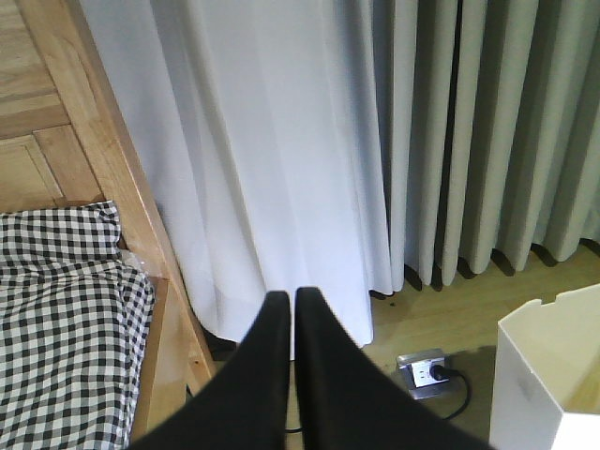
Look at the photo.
hey which is further back, the power strip or the surface at (513, 286)
=> The surface at (513, 286)
How far into the scene is the white curtain seen at (282, 159), counting from the camera?
=> 92.8 cm
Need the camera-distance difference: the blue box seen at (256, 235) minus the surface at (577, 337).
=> I'd need a view that shows the blue box, and this one doesn't.
